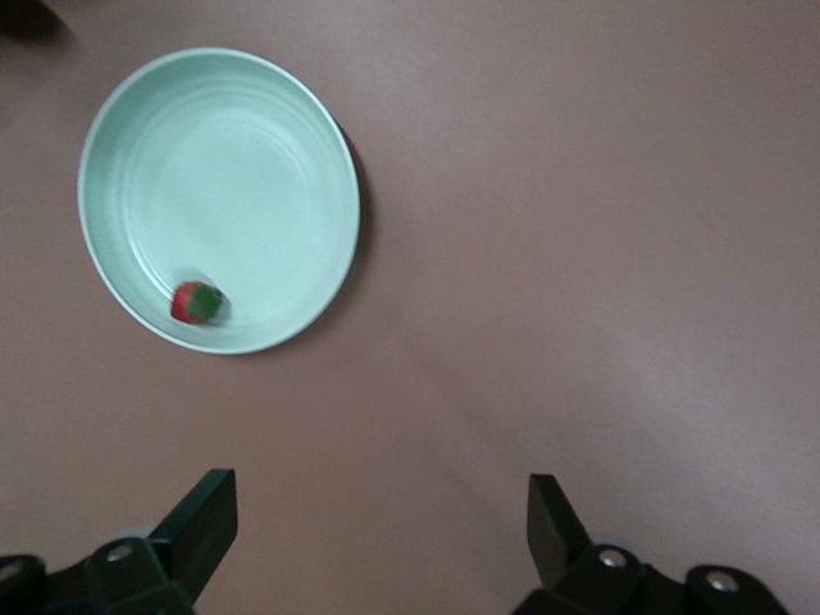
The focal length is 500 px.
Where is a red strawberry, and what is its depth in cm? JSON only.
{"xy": [197, 301], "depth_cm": 33.8}
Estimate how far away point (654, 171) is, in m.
0.31
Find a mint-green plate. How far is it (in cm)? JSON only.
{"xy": [218, 173], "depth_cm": 34.8}
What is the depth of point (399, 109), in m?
0.33
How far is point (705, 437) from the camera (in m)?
0.33
